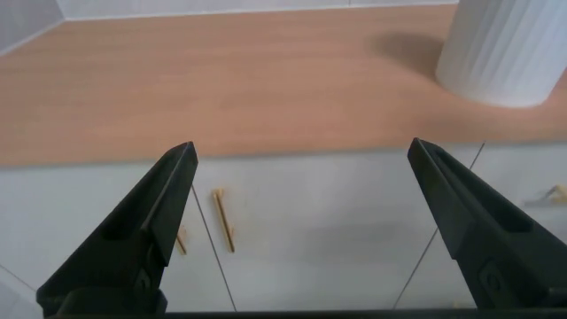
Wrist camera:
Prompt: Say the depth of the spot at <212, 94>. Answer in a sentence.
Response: Relative to the camera, the spot at <212, 94> sits at a depth of 0.435 m.

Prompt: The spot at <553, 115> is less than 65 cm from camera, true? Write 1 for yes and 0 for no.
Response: 1

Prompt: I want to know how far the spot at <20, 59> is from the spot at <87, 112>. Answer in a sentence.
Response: distance from the spot at <20, 59> to the spot at <87, 112> is roughly 0.324 m

